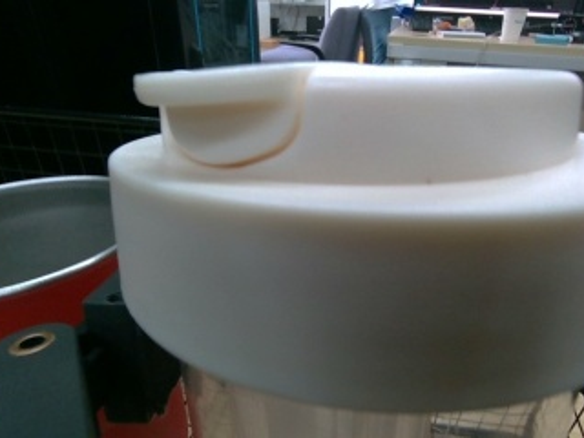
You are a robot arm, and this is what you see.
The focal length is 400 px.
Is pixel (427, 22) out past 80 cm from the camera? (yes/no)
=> yes
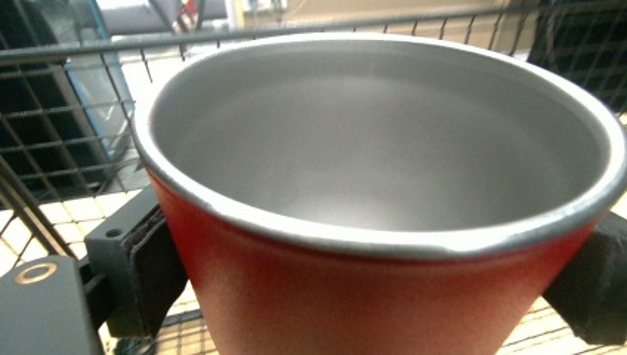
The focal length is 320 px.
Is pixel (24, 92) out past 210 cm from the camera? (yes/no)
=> no
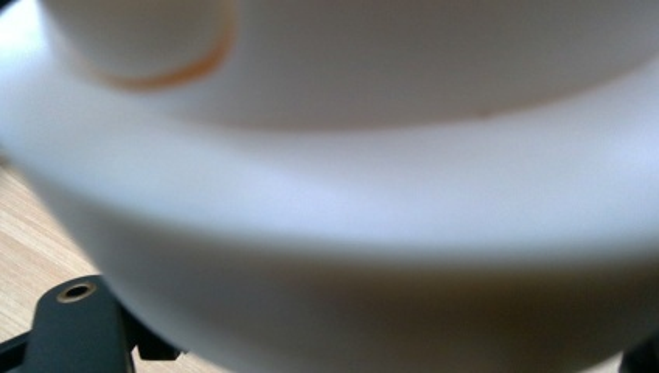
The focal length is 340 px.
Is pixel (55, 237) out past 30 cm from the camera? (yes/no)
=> no
